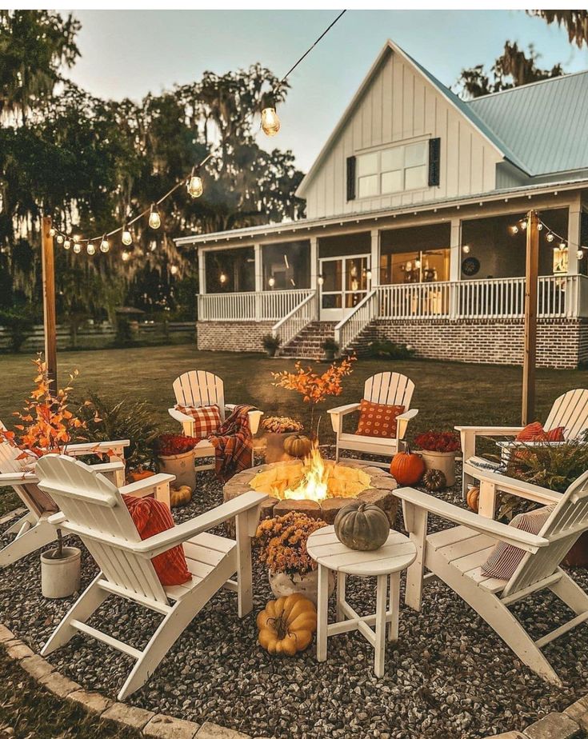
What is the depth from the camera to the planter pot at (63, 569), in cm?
291.8
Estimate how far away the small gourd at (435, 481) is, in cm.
455.9
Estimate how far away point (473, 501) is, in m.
3.99
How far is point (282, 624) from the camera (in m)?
2.46
